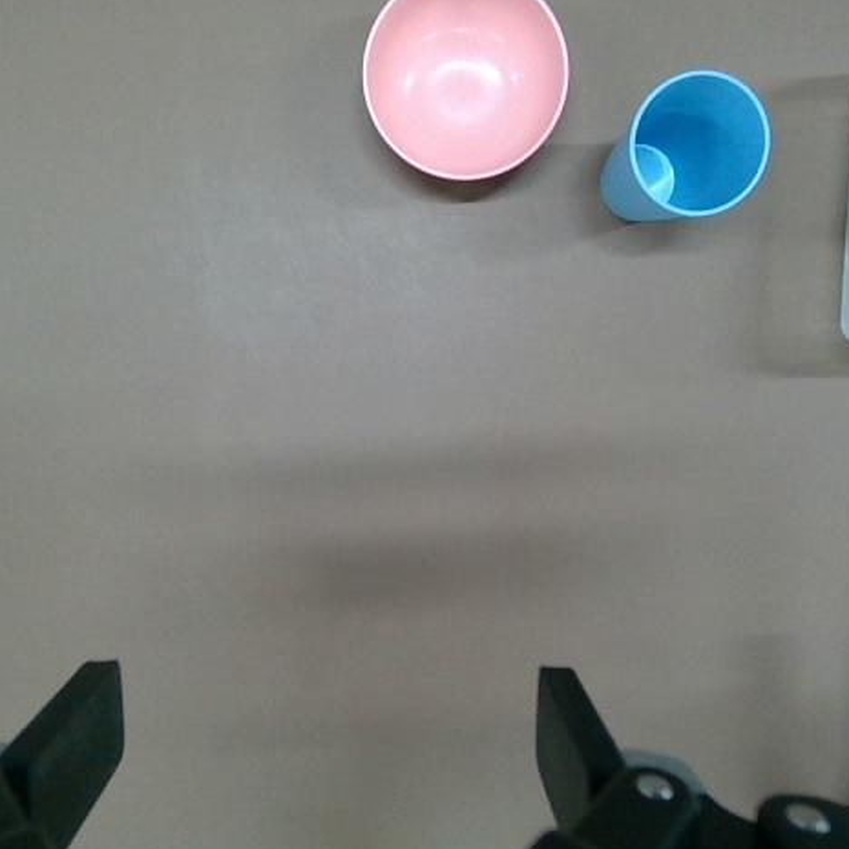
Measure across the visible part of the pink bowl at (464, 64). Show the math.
Real size ~ 13.5 cm
Edges: (364, 82), (566, 82)
Apparent size = 566 - 364 = 202 px
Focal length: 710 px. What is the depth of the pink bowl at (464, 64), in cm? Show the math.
Depth = focal length * real size / apparent size = 710 * 13.5 / 202 = 47.5 cm
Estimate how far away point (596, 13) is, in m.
0.507
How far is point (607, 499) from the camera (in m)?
0.550
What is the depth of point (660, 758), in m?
0.570
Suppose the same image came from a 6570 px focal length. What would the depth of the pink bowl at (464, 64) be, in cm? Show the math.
Depth = focal length * real size / apparent size = 6570 * 13.5 / 202 = 439.1 cm
